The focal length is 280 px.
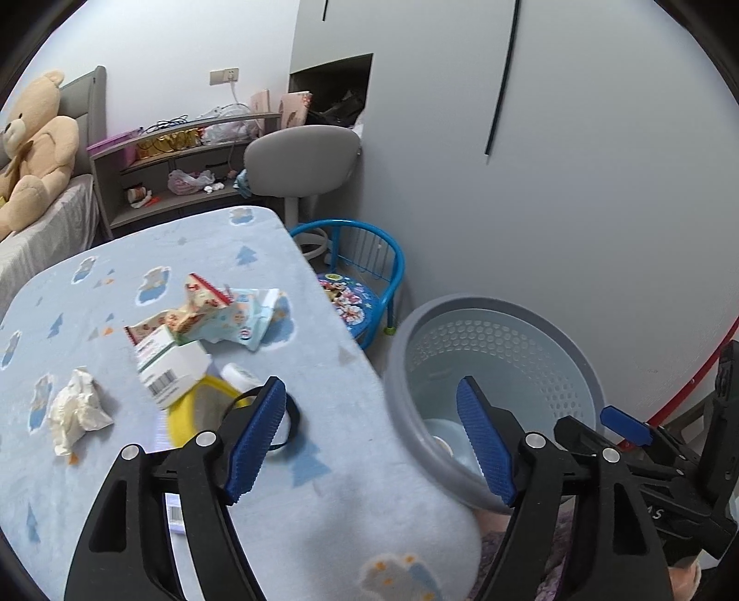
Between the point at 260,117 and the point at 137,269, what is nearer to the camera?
the point at 137,269

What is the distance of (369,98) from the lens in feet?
2.263

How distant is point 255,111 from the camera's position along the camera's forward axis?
1.117m

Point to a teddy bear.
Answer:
(33,148)

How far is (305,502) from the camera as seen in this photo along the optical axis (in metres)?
0.169

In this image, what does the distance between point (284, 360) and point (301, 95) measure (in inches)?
57.85

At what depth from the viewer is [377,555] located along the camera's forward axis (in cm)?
14.5

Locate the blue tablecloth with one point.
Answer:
(116, 287)

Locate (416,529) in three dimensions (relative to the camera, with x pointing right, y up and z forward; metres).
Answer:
(0.033, -0.155, 0.162)

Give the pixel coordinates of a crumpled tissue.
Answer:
(76, 407)

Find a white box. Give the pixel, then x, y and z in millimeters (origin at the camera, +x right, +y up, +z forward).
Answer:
(171, 365), at (-127, -32, 146)

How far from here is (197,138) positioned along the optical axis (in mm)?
1068

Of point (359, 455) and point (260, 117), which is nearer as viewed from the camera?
point (359, 455)

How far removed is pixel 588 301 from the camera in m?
0.357

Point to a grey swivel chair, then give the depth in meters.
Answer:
[300, 157], 0.688 meters

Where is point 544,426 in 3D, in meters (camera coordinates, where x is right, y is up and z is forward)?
(0.238, -0.153, 0.316)

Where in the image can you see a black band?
(291, 416)

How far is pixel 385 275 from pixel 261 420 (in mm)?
732

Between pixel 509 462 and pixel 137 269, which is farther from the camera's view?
pixel 137 269

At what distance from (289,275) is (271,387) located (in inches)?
10.94

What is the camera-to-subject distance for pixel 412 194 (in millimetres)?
672

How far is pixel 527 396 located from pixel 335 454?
30.3 cm

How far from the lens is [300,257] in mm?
396
